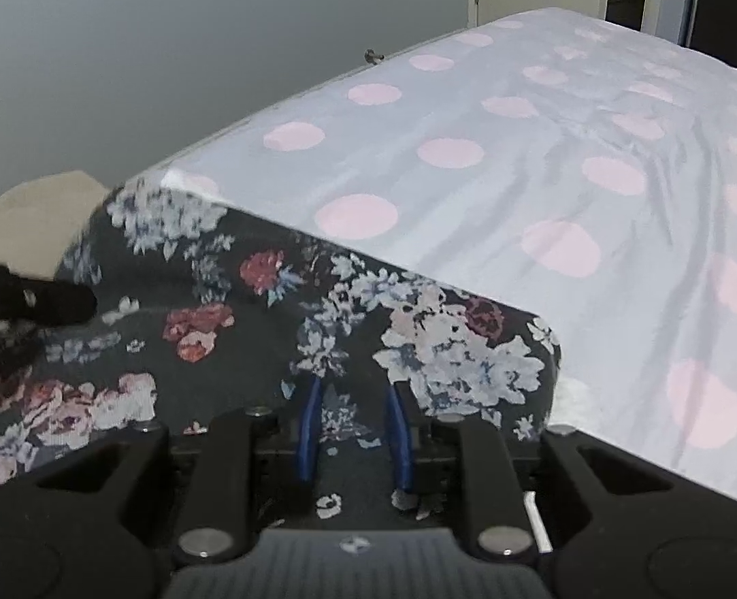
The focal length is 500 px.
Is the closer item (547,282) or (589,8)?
(547,282)

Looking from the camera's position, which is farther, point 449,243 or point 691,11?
point 691,11

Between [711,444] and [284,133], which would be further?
[284,133]

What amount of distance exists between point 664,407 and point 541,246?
164 millimetres

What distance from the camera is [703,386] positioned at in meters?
0.288

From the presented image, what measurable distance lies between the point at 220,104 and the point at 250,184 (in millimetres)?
996

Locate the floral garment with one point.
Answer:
(257, 312)

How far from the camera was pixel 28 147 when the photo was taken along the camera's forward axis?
0.990 m

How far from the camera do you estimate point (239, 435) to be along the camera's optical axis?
3.48 inches

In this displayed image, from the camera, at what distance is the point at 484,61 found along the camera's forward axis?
679 mm

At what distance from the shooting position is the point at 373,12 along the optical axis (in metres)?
1.473

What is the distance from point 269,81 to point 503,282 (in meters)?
1.251

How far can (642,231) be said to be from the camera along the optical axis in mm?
400

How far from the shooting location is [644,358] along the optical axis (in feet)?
1.015

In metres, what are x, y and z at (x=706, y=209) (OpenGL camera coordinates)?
(0.333, 0.084, -0.420)

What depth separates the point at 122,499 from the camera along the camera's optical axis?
64 millimetres

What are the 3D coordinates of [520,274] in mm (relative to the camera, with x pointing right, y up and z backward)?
(113, 18, -372)

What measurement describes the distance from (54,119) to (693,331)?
1.284m
